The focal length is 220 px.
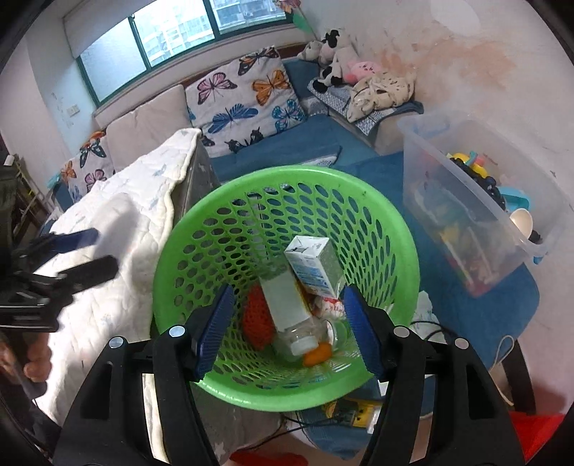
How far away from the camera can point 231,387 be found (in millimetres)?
136

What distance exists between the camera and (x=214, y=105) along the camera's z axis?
94.3 cm

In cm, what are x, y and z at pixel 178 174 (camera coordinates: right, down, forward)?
(-20.5, -10.4, 36.5)

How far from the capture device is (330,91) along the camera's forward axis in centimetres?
94.9

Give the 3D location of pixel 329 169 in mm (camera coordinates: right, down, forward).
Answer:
(50, -75, 260)

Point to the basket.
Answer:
(409, 258)

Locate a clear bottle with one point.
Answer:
(291, 308)

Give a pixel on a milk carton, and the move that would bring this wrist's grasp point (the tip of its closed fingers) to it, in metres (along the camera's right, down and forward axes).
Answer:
(314,267), offset (0.037, 0.018, 0.194)

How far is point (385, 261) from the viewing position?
222mm

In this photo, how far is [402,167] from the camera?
67.9cm

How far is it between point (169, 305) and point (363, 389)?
0.373 meters

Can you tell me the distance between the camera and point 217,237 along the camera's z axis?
0.295 metres

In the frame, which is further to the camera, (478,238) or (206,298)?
(478,238)

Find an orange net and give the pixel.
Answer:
(257, 319)

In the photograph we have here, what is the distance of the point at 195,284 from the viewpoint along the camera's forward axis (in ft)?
0.834

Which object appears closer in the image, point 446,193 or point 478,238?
point 478,238

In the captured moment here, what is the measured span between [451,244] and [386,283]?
12.90 inches

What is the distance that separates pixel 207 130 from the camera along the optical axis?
3.277 ft

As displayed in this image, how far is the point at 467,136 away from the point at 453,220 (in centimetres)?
34.4

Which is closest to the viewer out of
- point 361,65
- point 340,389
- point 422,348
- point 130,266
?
point 422,348

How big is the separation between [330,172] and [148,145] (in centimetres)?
114.1
